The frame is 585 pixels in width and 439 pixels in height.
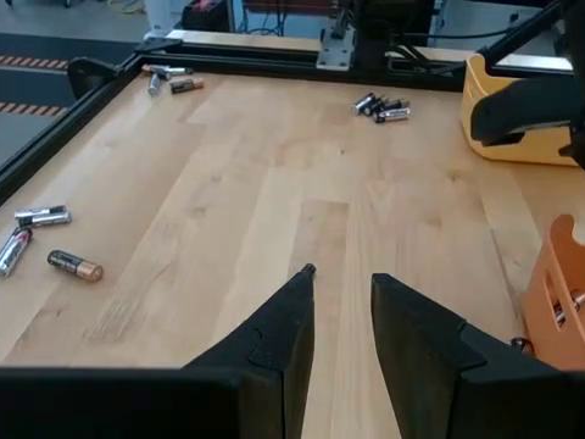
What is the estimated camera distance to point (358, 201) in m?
0.412

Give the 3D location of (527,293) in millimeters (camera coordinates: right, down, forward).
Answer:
(184, 58, 300)

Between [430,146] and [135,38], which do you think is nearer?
[430,146]

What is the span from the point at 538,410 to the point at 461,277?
322 mm

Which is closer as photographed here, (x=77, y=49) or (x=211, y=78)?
(x=211, y=78)

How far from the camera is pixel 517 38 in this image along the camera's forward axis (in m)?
0.535

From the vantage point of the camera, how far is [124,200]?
0.416 meters

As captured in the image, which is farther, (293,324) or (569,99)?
(569,99)

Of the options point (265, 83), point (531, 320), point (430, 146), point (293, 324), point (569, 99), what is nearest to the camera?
point (293, 324)

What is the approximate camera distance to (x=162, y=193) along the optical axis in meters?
0.424

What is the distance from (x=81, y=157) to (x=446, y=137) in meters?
0.449

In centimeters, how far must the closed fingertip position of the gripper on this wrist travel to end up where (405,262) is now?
25.7

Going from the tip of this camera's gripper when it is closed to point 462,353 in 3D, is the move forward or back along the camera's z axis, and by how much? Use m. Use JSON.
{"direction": "back", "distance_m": 0.046}

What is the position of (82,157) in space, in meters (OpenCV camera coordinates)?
(-0.245, -0.072, 0.472)

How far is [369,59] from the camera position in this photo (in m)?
0.602

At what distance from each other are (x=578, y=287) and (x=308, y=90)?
1.422ft

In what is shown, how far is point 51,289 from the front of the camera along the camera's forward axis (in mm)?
334

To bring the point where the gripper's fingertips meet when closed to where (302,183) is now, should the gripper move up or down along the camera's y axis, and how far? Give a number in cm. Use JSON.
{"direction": "up", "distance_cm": 6.0}

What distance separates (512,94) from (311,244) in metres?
0.208

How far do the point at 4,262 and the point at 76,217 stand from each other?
2.94 inches

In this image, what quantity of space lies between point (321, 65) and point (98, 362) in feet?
1.670

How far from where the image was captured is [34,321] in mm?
311

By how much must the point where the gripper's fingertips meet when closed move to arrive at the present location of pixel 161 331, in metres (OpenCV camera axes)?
(-0.115, 0.065, 0.196)

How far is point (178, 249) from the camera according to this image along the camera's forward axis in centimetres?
36.5

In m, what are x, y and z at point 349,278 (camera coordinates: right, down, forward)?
(0.049, 0.051, 0.339)

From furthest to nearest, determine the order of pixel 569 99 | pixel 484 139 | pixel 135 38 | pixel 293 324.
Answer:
pixel 135 38 > pixel 484 139 > pixel 569 99 > pixel 293 324

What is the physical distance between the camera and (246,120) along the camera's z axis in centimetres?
53.7
